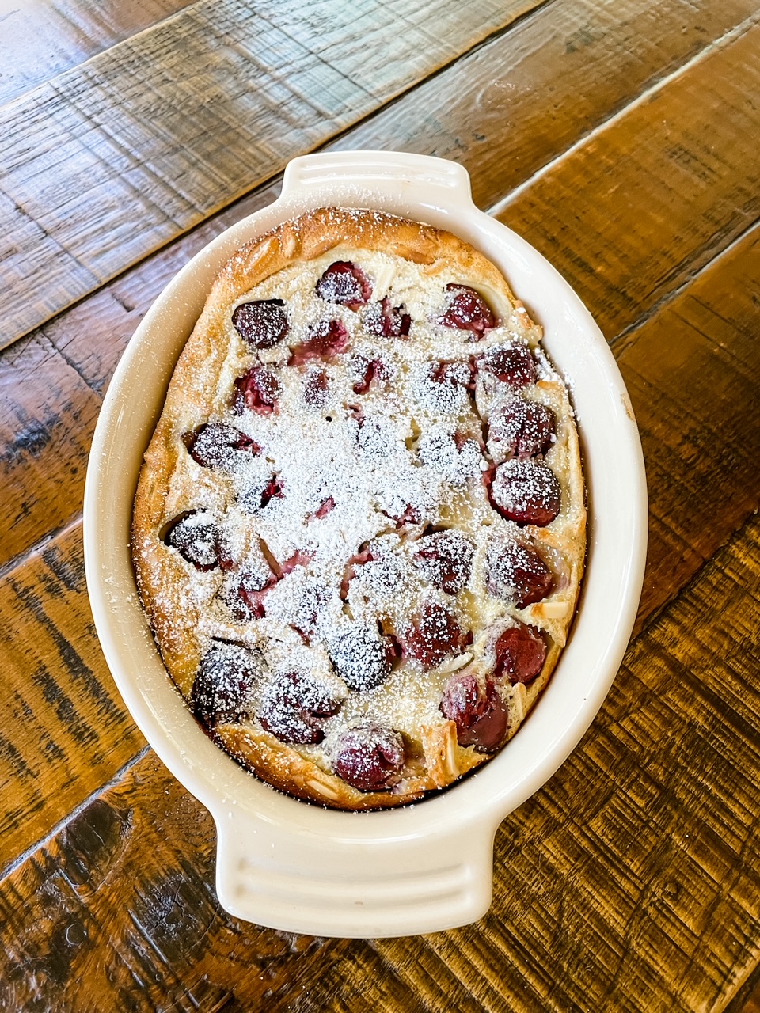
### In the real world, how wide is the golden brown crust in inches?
approx. 6.2 inches

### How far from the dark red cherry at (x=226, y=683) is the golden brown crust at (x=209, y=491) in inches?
approx. 2.7 inches

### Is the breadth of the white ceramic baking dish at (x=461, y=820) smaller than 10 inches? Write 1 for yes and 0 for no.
1

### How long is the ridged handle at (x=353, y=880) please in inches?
approx. 3.4 inches

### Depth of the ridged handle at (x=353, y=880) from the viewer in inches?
approx. 14.6 inches

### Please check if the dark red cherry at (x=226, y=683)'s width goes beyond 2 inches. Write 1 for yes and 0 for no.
0

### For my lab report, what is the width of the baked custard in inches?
approx. 6.2 inches

